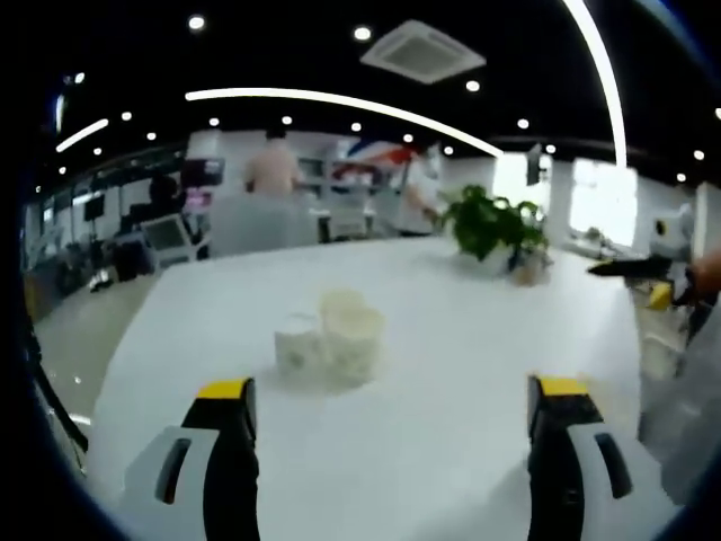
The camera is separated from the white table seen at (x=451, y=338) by 41.4 cm.
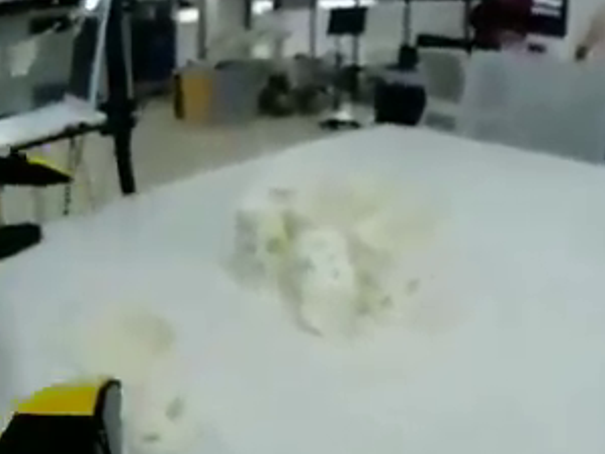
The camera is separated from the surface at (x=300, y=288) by 38.9 cm.
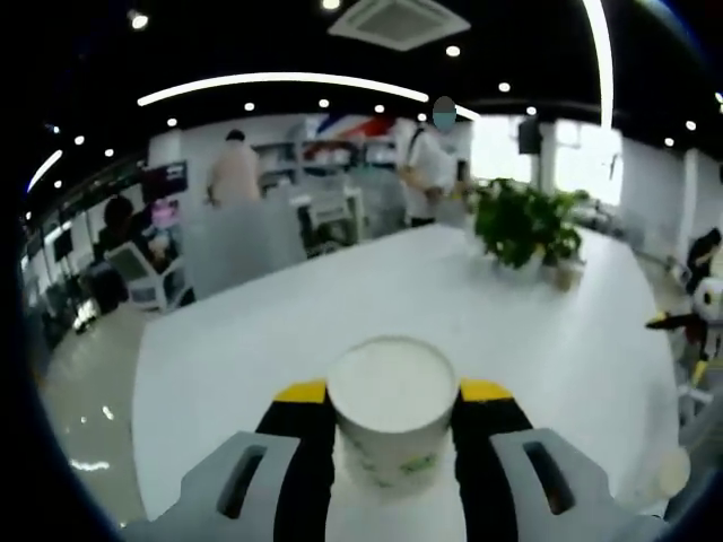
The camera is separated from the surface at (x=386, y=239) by 107.1 cm.
